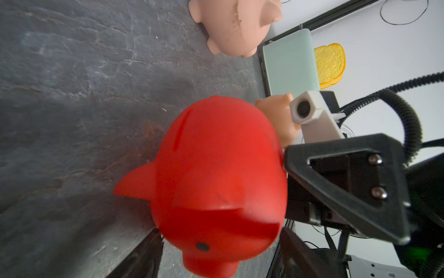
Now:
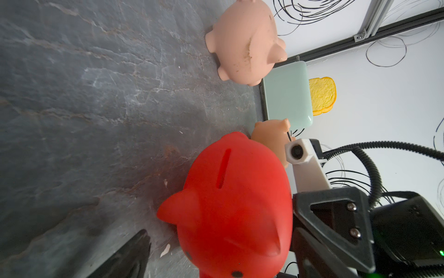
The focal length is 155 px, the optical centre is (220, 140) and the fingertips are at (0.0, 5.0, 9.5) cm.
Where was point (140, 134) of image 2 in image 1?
[111, 110]
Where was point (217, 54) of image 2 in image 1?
[204, 24]
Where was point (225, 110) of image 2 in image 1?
[219, 87]
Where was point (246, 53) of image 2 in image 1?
[234, 16]
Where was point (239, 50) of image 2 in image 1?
[227, 14]
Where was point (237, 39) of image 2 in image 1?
[223, 1]
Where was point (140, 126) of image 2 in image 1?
[110, 101]
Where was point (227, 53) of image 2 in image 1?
[214, 21]
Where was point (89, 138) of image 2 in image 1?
[41, 113]
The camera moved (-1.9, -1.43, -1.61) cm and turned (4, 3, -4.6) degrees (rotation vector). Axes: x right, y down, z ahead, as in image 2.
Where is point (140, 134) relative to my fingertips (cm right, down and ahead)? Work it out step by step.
In image 1: (111, 110)
Lens distortion: small
With the camera's turn undone = (111, 110) rotated by (-4, -3, 4.6) degrees = (102, 111)
Parallax in x = 102 - 140 = -38 px
Pixels from centre = 102 - 220 = -118 px
Depth = (focal length * move right - pixels from centre * move ahead) / parallax = (155 * (-1.9) - (-118) * (-1.61)) / (-38) = (-294.5 - 189.98) / (-38) = -484.48 / (-38) = 12.7 cm
Right of the camera = (x - centre x) * depth / focal length = (140 - 220) * 12.7 / 155 = -6.6 cm
Down from the camera = (y - centre y) * depth / focal length = (134 - 140) * 12.7 / 155 = -0.5 cm
Offset = (right, down, depth) - fingertips = (-6.6, -0.5, 12.7) - (0.0, 5.0, 9.5) = (-6.6, -5.5, 3.2) cm
Between the fingers? no
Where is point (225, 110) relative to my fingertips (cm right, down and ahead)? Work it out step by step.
In image 1: (219, 87)
Lens distortion: small, but non-square pixels can throw off triangulation
Depth: about 28.8 cm
Right of the camera: about 0.9 cm
Down from the camera: about -5.2 cm
Offset = (right, down, depth) - fingertips = (0.9, -5.2, 28.8) - (0.0, 5.0, 9.5) = (0.9, -10.2, 19.3) cm
Between the fingers? no
